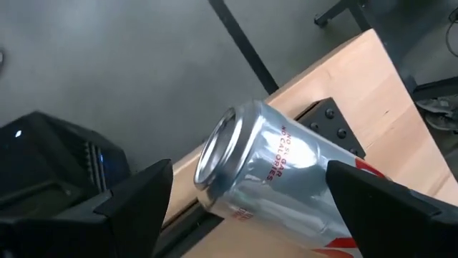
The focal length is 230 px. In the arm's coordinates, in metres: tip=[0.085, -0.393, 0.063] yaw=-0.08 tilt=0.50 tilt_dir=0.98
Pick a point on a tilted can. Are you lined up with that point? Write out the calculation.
Tilted can: at (275, 175)
Going straight down, the gripper lands at: (255, 168)
Gap right in the picture: about 0.005 m
Gap up in the picture: about -0.003 m
Picture right, in the arm's axes = (cos(yaw), sin(yaw)) = (cos(-0.08), sin(-0.08)) = (0.997, -0.080)
Picture up, in the arm's axes = (-sin(yaw), cos(yaw)) = (0.080, 0.997)
Move = gap right * picture right + gap up * picture up = 0.005 * (0.997, -0.080) + (-0.003) * (0.080, 0.997) = (0.005, -0.003) m
Target = tip + move = (0.085, -0.393) + (0.005, -0.003) = (0.090, -0.396) m
Distance to move = sqrt(0.005^2 + (-0.003)^2) = 0.006 m
Lined up (within 0.02 m)? 0.006 < 0.02, so yes
